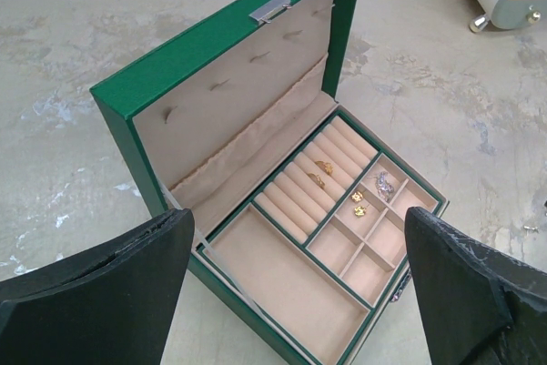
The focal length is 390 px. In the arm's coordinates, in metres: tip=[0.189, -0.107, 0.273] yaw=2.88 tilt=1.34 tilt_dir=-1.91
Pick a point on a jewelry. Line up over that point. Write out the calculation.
Jewelry: at (324, 165)
Spot straight below the gripper: (230, 296)
Gap right in the image ≈ 0.081 m
Gap up in the image ≈ 0.129 m
Image right, in the arm's axes = (cos(yaw), sin(yaw)) = (cos(2.88), sin(2.88)) = (-0.966, 0.259)
Image up, in the arm's axes = (-sin(yaw), cos(yaw)) = (-0.259, -0.966)
Move = gap right × image right + gap up × image up = 0.081 × (-0.966, 0.259) + 0.129 × (-0.259, -0.966) = (-0.112, -0.104) m
Goal = tip + move = (0.189, -0.107) + (-0.112, -0.104) = (0.077, -0.211) m
Distance to move = √((-0.112)² + (-0.104)²) = 0.153 m
Lined up to begin with (within 0.02 m)? 0.153 ≥ 0.02, so no
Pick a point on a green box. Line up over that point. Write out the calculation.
Green box: at (217, 132)
Spot straight below the gripper: (230, 296)
Gap right in the image ≈ -0.031 m
Gap up in the image ≈ 0.108 m
Image right, in the arm's axes = (cos(yaw), sin(yaw)) = (cos(2.88), sin(2.88)) = (-0.966, 0.259)
Image up, in the arm's axes = (-sin(yaw), cos(yaw)) = (-0.259, -0.966)
Move = gap right × image right + gap up × image up = -0.031 × (-0.966, 0.259) + 0.108 × (-0.259, -0.966) = (0.002, -0.112) m
Goal = tip + move = (0.189, -0.107) + (0.002, -0.112) = (0.191, -0.219) m
Distance to move = √(0.002² + (-0.112)²) = 0.112 m
Lined up to begin with (within 0.02 m)? 0.112 ≥ 0.02, so no
